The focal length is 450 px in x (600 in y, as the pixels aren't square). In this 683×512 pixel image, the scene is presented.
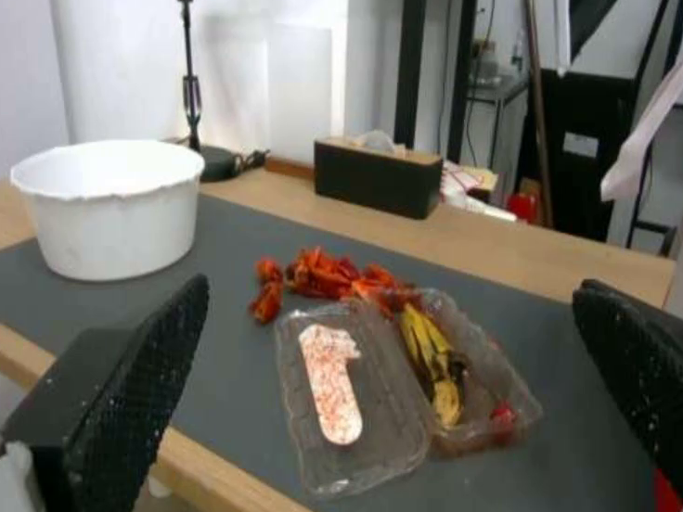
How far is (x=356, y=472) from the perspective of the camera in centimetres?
35.5

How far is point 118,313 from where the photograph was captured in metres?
0.508

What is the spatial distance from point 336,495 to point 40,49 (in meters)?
1.280

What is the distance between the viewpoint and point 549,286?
639 millimetres

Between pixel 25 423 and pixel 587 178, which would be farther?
pixel 587 178

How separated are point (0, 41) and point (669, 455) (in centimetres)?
143.8

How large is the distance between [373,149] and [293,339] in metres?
0.433

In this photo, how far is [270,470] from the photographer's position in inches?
13.88

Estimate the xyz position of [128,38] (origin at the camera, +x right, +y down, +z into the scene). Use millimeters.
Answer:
(-542, -416, 1159)

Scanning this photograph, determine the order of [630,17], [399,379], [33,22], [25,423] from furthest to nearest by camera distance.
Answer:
[630,17]
[33,22]
[399,379]
[25,423]

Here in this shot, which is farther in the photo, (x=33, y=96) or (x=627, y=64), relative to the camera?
(x=627, y=64)

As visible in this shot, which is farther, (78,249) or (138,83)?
(138,83)

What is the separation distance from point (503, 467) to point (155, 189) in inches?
17.41

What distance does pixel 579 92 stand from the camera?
2.570m

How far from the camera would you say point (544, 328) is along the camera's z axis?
1.795 ft

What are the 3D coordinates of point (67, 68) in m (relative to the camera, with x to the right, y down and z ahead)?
(-0.779, -0.401, 1.294)

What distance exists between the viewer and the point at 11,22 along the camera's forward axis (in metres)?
1.131

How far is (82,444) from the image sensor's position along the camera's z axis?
0.240 ft

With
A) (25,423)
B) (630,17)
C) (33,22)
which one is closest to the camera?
(25,423)

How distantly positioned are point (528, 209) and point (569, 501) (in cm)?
271.2

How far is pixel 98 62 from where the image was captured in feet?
4.041

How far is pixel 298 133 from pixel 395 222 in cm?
30.0

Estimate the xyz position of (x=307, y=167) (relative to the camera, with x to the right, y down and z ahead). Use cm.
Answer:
(-7.2, -14.2, 96.9)
